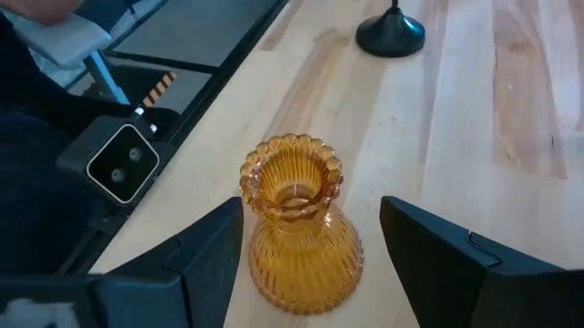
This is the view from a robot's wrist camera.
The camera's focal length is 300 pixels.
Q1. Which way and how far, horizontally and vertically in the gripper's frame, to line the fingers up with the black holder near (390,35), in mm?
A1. 85 right / 71 up

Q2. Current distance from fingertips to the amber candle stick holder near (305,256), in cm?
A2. 4.7

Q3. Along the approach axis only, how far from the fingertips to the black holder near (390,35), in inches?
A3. 8.5

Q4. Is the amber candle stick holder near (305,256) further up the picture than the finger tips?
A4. no

